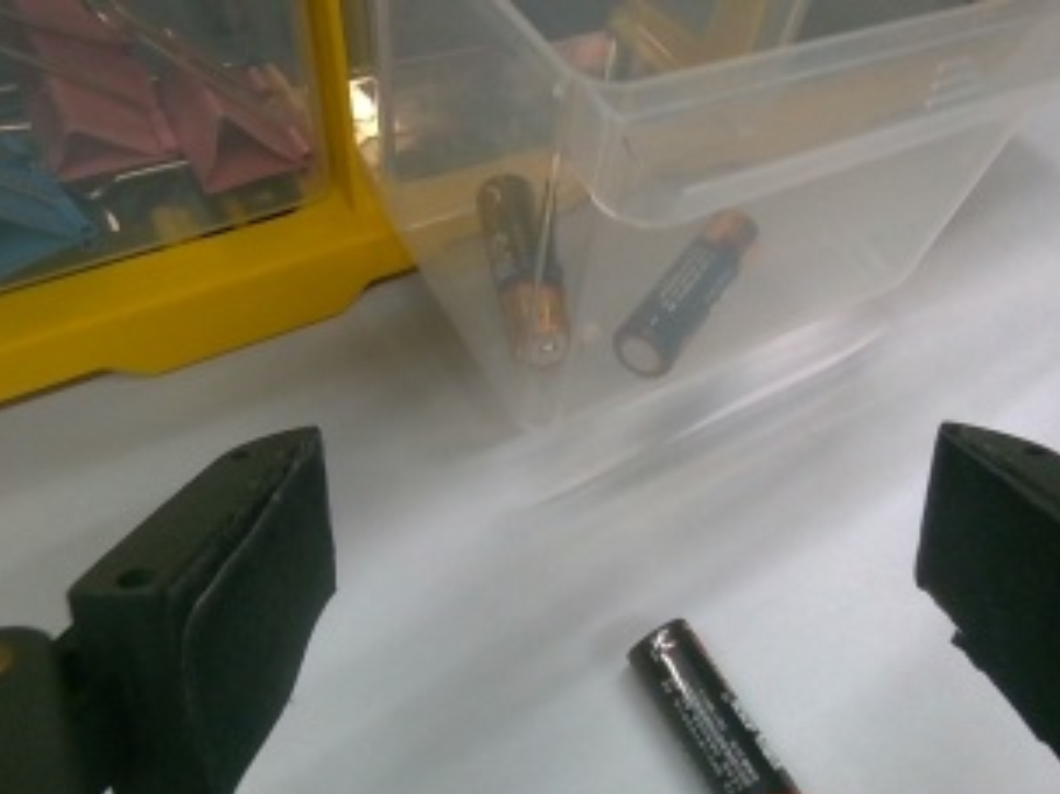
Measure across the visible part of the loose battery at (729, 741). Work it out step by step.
Real size ~ 1.1 cm
Edge pixels: (699, 762), (751, 727)
Apparent size = sqrt((751 - 699)**2 + (762 - 727)**2) = 63 px
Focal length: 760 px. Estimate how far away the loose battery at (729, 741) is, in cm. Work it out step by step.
Distance from the camera = focal length * real size / apparent size = 760 * 1.1 / 63 = 13.3 cm
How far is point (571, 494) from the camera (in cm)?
17.7
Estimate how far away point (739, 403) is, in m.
0.198
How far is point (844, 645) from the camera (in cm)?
16.4
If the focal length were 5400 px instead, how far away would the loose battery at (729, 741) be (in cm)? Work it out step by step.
Distance from the camera = focal length * real size / apparent size = 5400 * 1.1 / 63 = 94.3 cm
